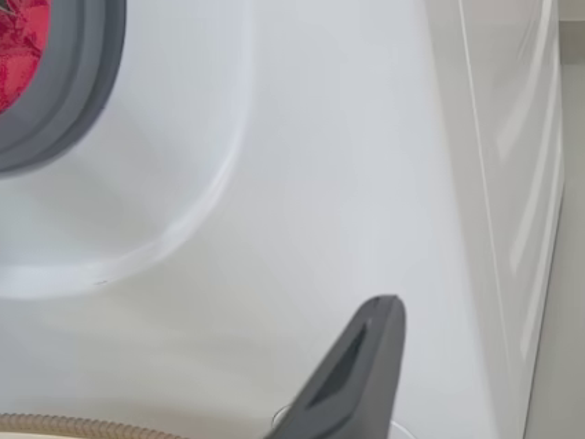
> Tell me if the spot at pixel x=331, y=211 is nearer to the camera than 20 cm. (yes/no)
no
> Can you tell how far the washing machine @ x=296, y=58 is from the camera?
27.6 cm from the camera.
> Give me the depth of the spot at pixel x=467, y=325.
About 34.1 cm from the camera.
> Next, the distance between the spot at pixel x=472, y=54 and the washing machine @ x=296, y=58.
Straight line: 7.9 cm.
